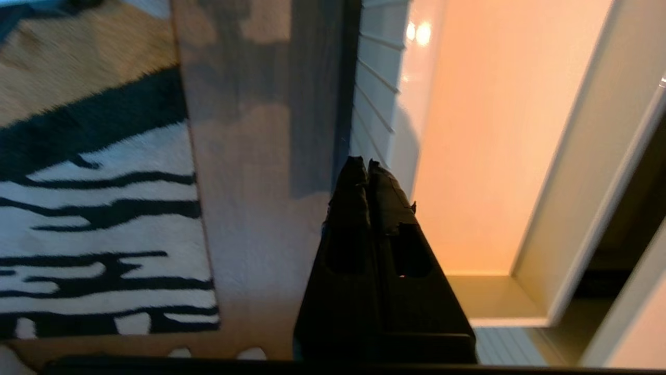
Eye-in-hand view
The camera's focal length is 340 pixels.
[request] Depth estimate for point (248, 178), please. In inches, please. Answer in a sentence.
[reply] It's about 25.2 inches away.
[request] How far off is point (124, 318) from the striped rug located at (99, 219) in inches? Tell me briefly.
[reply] About 10.5 inches, straight-line.
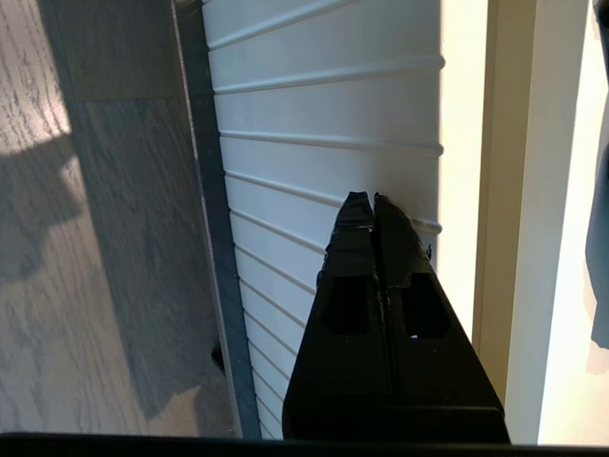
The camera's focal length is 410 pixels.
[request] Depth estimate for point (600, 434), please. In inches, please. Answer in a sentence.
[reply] It's about 9.2 inches away.
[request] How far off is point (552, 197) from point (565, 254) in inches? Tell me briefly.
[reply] About 1.0 inches, straight-line.
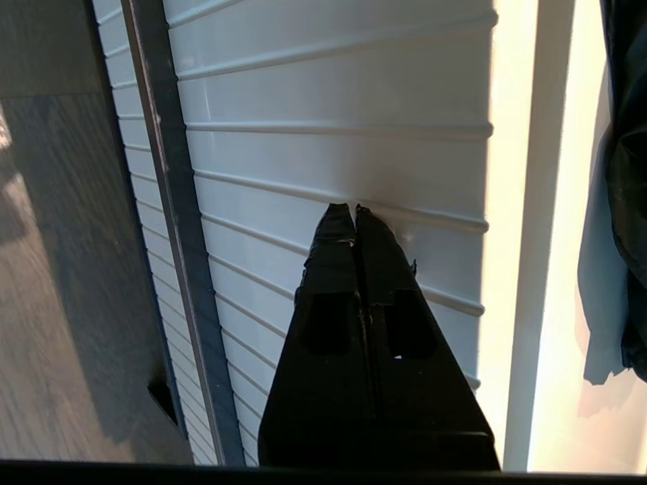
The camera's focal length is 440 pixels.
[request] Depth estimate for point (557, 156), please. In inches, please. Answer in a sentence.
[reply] It's about 4.7 inches away.
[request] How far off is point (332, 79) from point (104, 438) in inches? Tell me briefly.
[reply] About 19.9 inches, straight-line.
